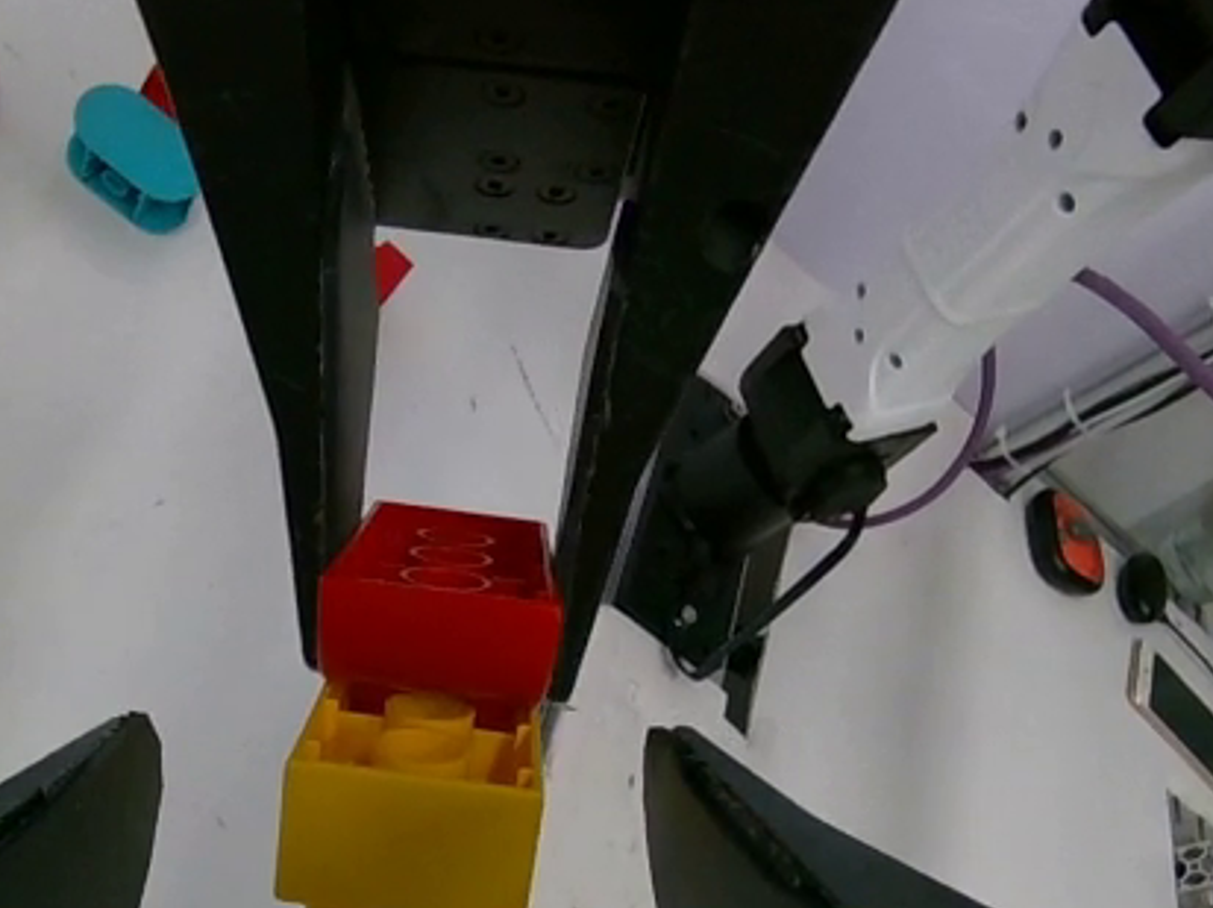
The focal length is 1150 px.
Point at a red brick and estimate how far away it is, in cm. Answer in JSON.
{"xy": [444, 600], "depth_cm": 14.9}
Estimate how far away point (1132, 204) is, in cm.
39.8
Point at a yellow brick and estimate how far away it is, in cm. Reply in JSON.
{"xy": [412, 812], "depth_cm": 13.7}
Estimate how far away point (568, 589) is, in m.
0.167
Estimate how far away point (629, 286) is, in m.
0.140
